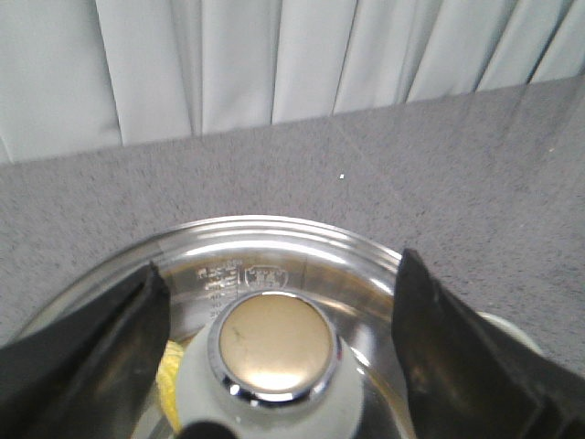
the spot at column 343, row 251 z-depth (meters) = 0.268
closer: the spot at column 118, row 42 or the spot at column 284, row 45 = spot at column 118, row 42
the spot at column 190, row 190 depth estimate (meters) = 0.486
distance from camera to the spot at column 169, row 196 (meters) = 0.476
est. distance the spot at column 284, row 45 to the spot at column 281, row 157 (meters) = 0.131
